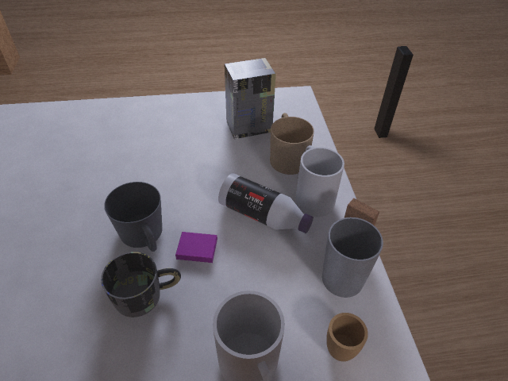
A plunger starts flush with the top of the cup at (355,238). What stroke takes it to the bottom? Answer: 4.0 in
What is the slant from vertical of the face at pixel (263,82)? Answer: 0 deg
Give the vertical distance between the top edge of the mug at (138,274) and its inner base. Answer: 2.0 in
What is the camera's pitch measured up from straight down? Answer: 43 deg
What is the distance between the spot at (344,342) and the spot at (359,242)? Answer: 5.6 in
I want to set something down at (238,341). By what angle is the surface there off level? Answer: 0 deg
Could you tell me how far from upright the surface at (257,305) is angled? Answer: 1 deg
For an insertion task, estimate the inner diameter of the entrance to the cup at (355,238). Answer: 2.7 in
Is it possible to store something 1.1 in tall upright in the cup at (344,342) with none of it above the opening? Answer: yes
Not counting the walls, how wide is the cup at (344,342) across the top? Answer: 1.6 in
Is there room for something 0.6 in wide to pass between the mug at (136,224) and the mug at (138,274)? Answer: yes
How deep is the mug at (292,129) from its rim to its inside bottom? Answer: 3.0 in
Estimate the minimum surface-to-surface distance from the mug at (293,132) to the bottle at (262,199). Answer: 3.2 in
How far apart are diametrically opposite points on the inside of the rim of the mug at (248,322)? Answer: 2.9 in
